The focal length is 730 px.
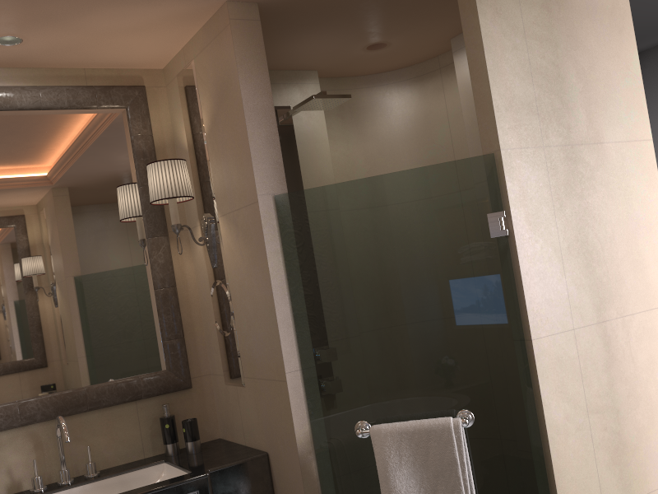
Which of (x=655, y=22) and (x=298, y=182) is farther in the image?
(x=655, y=22)

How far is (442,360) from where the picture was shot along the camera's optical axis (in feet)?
18.3

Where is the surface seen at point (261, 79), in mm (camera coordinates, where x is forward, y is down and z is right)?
(2638, -602, -244)

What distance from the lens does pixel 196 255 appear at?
3156 millimetres

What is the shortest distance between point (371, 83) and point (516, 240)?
175 centimetres

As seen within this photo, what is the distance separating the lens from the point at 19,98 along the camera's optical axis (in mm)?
2887

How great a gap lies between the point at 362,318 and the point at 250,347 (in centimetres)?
285

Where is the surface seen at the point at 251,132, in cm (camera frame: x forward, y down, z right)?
(260, -41, -28)

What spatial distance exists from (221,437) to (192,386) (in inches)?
10.5

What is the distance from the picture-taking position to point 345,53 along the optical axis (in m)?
3.45

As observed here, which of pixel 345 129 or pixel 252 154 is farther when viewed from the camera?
pixel 345 129

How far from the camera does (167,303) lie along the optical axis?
122 inches

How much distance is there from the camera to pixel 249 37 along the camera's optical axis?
2634 mm

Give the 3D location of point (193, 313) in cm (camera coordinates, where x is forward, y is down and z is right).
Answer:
(318, 29, -59)

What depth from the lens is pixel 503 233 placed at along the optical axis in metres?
2.40

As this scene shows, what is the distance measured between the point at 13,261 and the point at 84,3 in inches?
40.5

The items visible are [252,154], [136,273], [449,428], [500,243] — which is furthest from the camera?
[500,243]

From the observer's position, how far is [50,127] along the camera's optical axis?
9.69ft

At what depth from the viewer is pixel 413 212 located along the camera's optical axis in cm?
594

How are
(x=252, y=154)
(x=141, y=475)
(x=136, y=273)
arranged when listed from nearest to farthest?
(x=252, y=154), (x=141, y=475), (x=136, y=273)

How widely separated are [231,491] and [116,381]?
0.68m

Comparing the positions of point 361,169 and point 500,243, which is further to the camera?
point 500,243

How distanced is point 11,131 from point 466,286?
3791 millimetres
